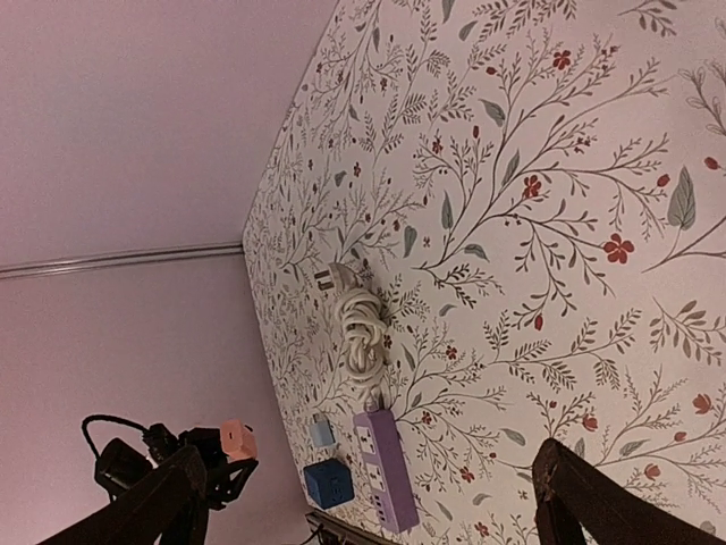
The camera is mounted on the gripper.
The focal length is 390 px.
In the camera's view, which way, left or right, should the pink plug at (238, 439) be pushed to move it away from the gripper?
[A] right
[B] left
B
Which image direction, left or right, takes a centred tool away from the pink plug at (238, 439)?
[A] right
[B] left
A
